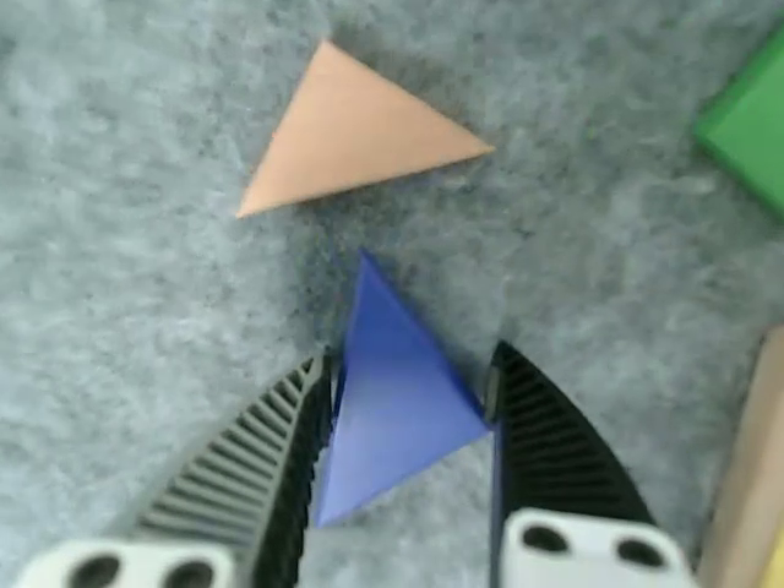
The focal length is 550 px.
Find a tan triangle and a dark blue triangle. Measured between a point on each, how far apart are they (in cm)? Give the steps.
Tan triangle: pixel (357, 136), depth: about 10.0 cm
Dark blue triangle: pixel (392, 406), depth: about 11.6 cm
Difference across the image: about 5.2 cm
Depth difference = 11.6 - 10.0 = 1.6 cm
Distance = sqrt(difference across the image^2 + depth difference^2) = sqrt(5.2^2 + 1.6^2) = 5.4 cm
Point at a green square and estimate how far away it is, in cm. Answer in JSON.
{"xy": [750, 123], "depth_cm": 9.9}
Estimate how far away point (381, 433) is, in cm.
11.8
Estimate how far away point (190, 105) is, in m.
0.105
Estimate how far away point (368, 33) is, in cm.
10.2
